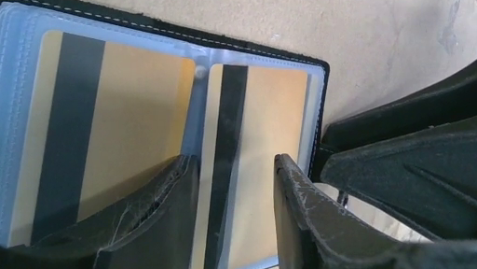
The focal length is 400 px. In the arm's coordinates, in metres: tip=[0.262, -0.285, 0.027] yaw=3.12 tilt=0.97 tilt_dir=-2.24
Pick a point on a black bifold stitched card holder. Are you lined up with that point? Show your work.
Black bifold stitched card holder: at (80, 92)
Going straight down, the gripper lands at: (213, 156)
Error right in the picture: about -0.051 m
Error up in the picture: about 0.029 m
Picture right, in the arm's axes = (cos(yaw), sin(yaw)) = (cos(3.12), sin(3.12)) = (-1.000, 0.022)
Picture up, in the arm's axes = (-sin(yaw), cos(yaw)) = (-0.022, -1.000)
Move = error right * picture right + error up * picture up = -0.051 * (-1.000, 0.022) + 0.029 * (-0.022, -1.000) = (0.050, -0.030) m
Goal = tip + move = (0.262, -0.285) + (0.050, -0.030) = (0.312, -0.315) m
Distance to move = sqrt(0.050^2 + (-0.030)^2) = 0.058 m
Lined up (within 0.02 m)? 0.058 >= 0.02, so no
